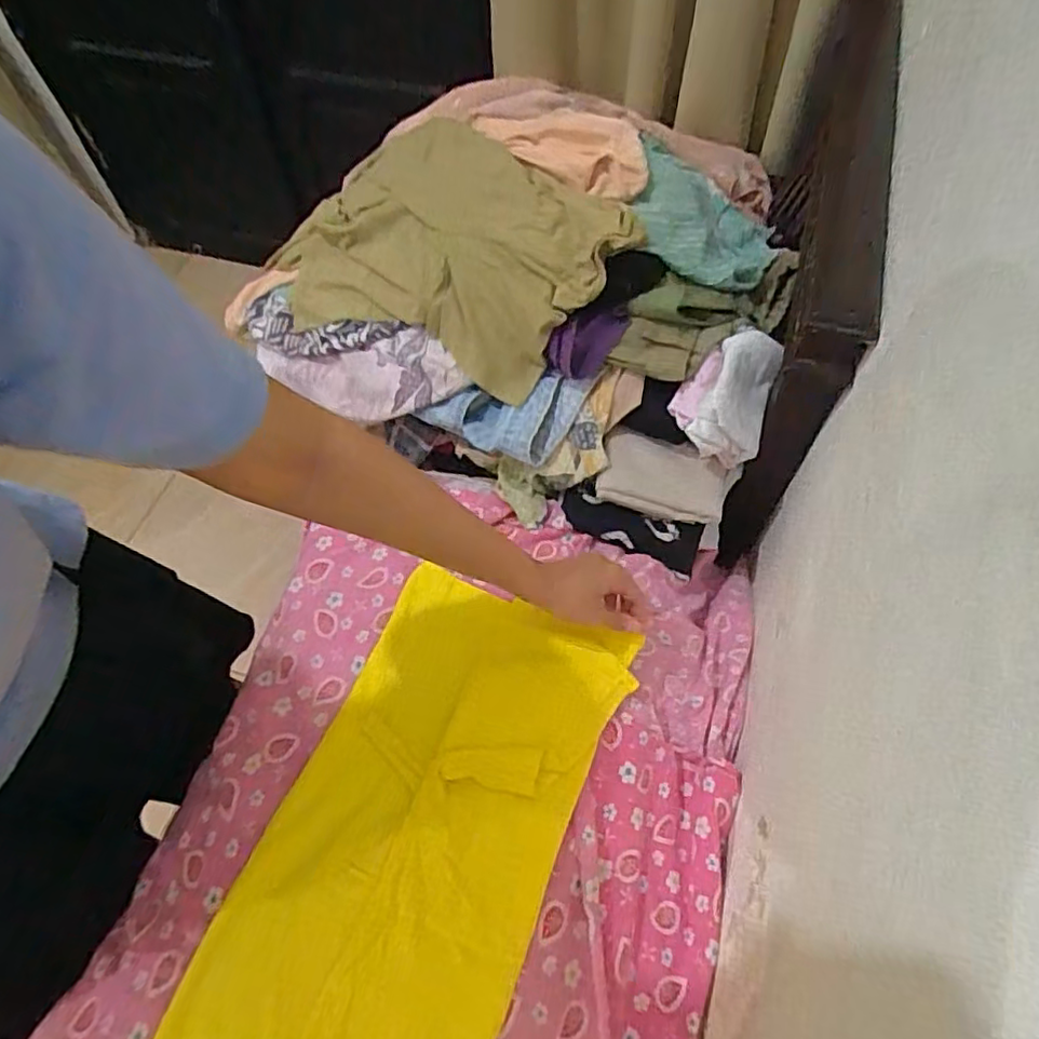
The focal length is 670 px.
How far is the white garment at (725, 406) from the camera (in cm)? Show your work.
Opposite edges: (764, 333), (701, 455)
Real span ≈ 14.9 cm
Span in the image = √((764 − 701)² + (455 − 333)²) = 137 px
Depth = focal length × real span / span in the image = 670 × 14.9 / 137 = 72.9 cm
